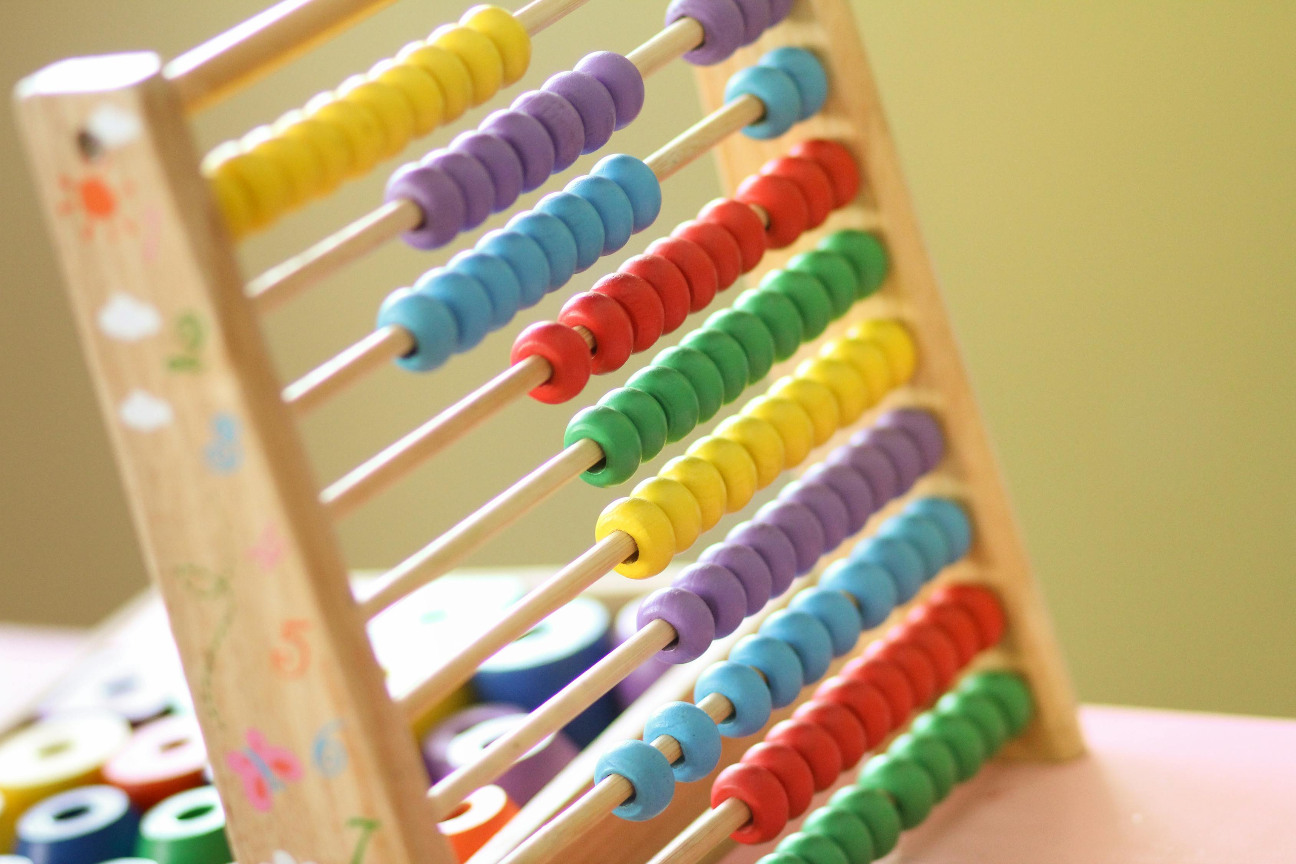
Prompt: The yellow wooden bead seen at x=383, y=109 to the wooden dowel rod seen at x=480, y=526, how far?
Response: 8.3 centimetres

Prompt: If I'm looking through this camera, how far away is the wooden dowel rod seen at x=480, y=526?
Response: 43.1 centimetres

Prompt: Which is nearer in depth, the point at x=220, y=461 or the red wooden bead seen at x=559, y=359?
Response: the point at x=220, y=461

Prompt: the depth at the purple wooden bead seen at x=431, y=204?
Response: 42.3 centimetres

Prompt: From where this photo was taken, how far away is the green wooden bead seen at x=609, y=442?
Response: 46.1 centimetres

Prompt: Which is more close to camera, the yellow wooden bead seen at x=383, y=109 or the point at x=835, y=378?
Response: the yellow wooden bead seen at x=383, y=109

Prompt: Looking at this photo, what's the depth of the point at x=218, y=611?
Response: 39.3 centimetres

